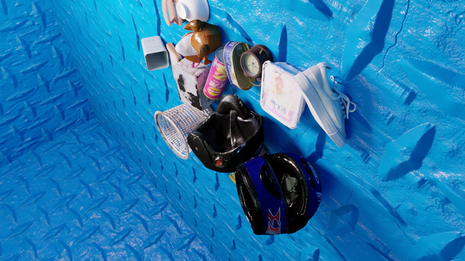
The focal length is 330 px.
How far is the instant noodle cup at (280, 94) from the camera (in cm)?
89.6
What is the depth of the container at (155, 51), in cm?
135.2
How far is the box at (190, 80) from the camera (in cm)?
129.2
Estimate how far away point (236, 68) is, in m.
0.961
